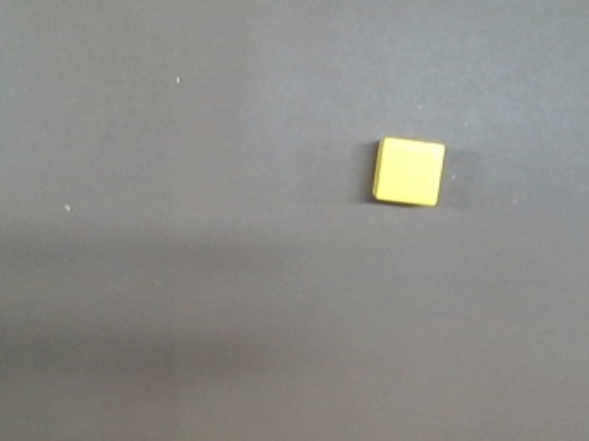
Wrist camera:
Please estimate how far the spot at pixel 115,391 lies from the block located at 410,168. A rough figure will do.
0.34 metres.

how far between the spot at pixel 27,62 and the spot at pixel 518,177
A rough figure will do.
0.44 metres.

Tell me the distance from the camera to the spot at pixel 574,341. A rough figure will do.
0.57 metres.

